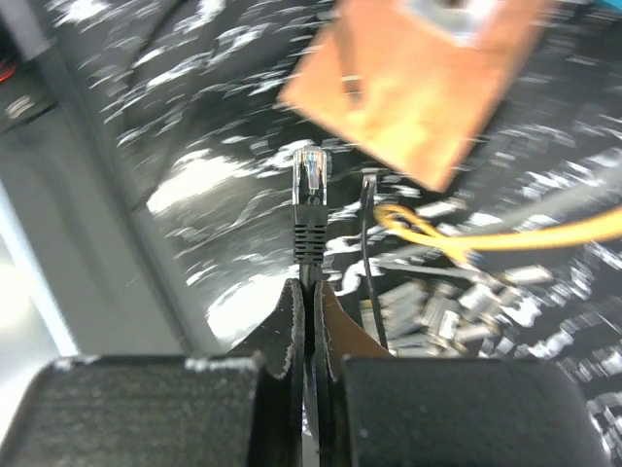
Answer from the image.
Q: Kindly provide the distance between the spot at <508, 55> and the spot at <347, 72>. Use centimetres. Roughly is fine. Format: JSON
A: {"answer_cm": 21}
Q: What's the distance to the spot at <508, 55> from the camera position (centimetres)? Roughly is fine. Format: JSON
A: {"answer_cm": 47}
Q: what depth is the spot at <347, 72> at
Use centimetres. Roughly is fine. Format: JSON
A: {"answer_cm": 47}
Q: Is the camera more than 20 cm away from the spot at <191, 55>? Format: JSON
A: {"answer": true}
